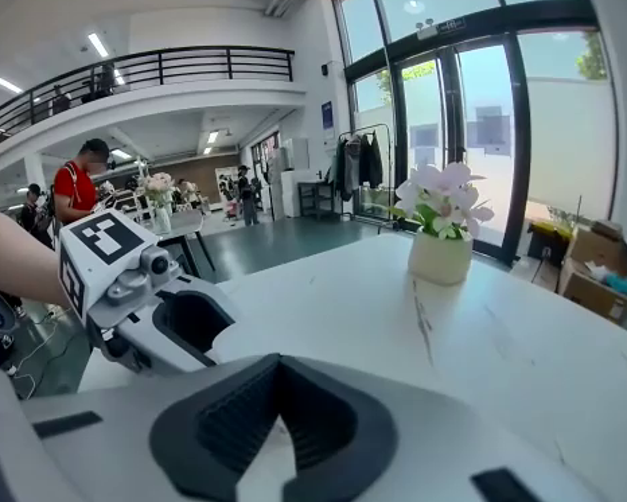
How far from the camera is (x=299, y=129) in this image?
11.710ft

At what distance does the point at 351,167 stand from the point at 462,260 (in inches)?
106.83

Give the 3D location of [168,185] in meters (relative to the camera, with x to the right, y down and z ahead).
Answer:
(-0.741, -0.355, 0.877)

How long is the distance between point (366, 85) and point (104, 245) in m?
3.52

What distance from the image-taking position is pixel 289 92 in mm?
3105

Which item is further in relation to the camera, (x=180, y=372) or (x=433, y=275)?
(x=433, y=275)

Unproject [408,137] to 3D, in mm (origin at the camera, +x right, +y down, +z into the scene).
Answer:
(1252, -1452, 2389)

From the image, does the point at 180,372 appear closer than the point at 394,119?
Yes

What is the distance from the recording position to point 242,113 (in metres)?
3.38

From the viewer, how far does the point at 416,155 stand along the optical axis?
2.38 m

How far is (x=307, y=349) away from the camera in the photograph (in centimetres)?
21.7

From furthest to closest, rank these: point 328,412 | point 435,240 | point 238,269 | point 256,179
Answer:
point 256,179, point 238,269, point 435,240, point 328,412

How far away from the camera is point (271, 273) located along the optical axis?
391 millimetres

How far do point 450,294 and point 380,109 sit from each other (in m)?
3.09

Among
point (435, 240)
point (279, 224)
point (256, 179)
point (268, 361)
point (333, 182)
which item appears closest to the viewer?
point (268, 361)

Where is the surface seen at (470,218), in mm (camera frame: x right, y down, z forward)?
(205, -43, 237)

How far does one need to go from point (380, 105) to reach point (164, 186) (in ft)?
9.48

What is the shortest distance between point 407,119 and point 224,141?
356.7cm

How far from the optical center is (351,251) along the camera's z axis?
1.577 feet

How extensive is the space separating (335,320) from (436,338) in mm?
127

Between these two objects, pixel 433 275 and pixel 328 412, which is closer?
pixel 328 412

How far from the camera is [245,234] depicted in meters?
3.17

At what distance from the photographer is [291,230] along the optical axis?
10.397 ft
